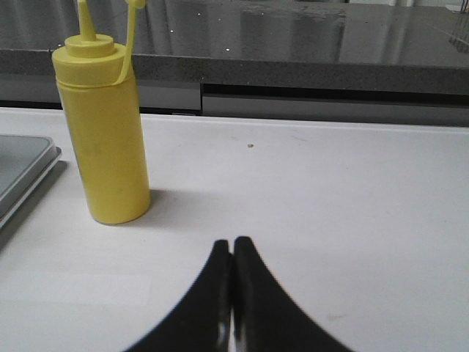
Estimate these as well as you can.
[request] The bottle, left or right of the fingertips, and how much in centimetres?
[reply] left: 11.0 centimetres
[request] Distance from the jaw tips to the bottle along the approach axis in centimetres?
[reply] 18.9 centimetres
